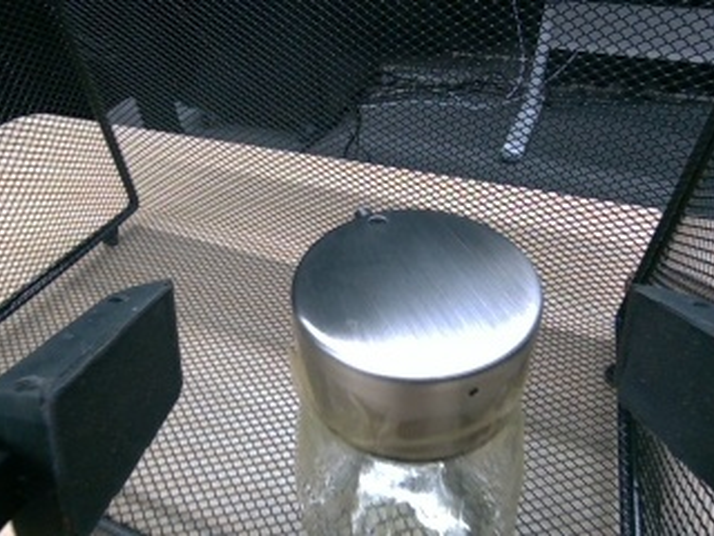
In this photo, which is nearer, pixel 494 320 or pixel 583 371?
pixel 494 320

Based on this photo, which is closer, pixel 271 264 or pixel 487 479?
pixel 487 479

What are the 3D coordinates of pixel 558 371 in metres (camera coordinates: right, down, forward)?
(0.091, 0.047, 0.220)

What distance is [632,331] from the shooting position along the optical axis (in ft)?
0.303

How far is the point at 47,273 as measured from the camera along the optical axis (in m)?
0.262

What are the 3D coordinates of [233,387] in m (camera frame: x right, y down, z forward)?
(-0.056, 0.054, 0.219)

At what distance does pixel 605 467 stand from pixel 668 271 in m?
0.078

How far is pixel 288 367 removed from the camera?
0.743ft

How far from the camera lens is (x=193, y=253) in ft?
0.954

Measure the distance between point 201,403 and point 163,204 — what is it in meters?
0.170

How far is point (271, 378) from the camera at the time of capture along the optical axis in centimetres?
22.2

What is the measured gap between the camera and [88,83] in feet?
0.847

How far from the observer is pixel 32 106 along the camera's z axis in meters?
0.235

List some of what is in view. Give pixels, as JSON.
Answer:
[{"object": "upright glass jar", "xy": [413, 369]}, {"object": "black mesh basket", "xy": [25, 168]}]

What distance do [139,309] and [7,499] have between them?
3.0cm

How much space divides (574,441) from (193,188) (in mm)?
281

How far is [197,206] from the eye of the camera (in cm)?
32.5

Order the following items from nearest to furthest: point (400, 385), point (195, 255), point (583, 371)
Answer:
point (400, 385) < point (583, 371) < point (195, 255)
